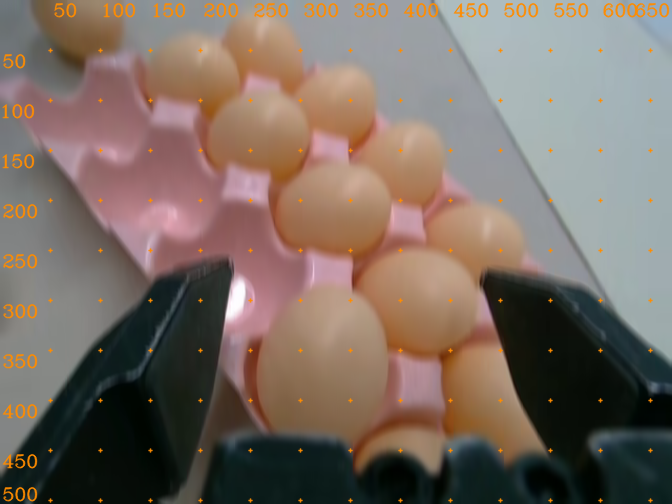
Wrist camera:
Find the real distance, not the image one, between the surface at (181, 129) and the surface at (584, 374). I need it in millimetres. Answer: 154 millimeters
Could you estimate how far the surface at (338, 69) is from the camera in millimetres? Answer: 200 millimeters
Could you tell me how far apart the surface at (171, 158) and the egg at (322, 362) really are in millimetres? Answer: 105 millimeters
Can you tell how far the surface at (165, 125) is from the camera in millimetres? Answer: 161 millimeters
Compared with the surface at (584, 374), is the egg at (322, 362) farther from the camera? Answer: yes
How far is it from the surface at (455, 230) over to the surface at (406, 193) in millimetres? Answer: 26 millimeters
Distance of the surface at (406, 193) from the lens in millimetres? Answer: 179 millimeters
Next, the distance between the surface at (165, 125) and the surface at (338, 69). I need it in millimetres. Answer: 87 millimeters
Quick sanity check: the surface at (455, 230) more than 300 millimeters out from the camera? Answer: no
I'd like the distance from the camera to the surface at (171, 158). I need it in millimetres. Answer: 164 millimeters
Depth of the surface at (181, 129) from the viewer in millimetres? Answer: 162 millimeters
